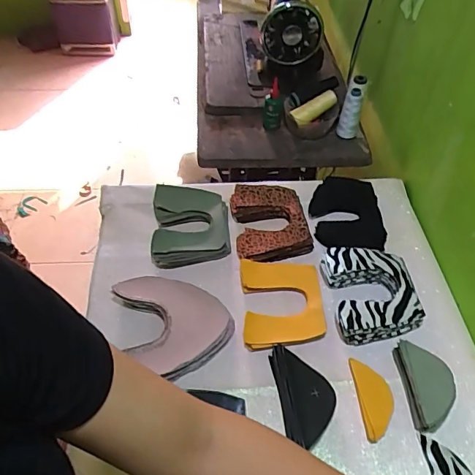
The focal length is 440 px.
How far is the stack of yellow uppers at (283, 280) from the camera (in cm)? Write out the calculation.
Endpoints: (270, 262), (270, 347)
True size: about 13.5 cm
Size in pixels = 347 - 262 = 85 px
Distance from the camera = focal length * true size / size in pixels = 440 * 13.5 / 85 = 69.9 cm
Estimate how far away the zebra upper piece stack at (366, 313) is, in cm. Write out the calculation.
Endpoints: (356, 247), (384, 340)
True size: about 15.5 cm
Size in pixels = sqrt((384 - 356)^2 + (340 - 247)^2) = 97 px
Distance from the camera = focal length * true size / size in pixels = 440 * 15.5 / 97 = 70.3 cm
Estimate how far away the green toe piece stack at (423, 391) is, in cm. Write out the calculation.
Endpoints: (404, 340), (433, 432)
True size: about 13.5 cm
Size in pixels = sqrt((433 - 404)^2 + (432 - 340)^2) = 96 px
Distance from the camera = focal length * true size / size in pixels = 440 * 13.5 / 96 = 61.9 cm
